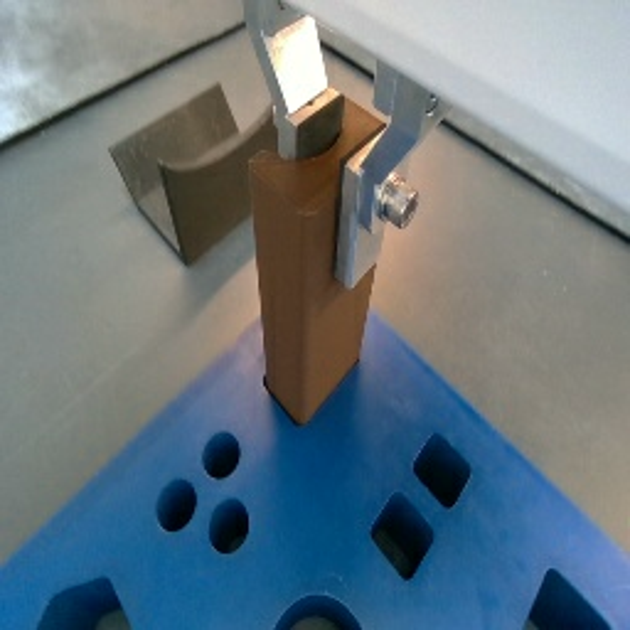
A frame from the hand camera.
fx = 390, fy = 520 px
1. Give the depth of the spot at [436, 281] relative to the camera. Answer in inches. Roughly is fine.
12 in
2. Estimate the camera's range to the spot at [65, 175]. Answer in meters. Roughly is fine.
0.37 m
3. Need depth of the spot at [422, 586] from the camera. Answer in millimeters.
165 mm
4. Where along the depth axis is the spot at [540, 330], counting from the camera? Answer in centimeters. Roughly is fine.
29 cm
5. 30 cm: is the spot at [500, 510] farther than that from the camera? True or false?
false
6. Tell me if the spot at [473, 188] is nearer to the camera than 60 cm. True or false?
true
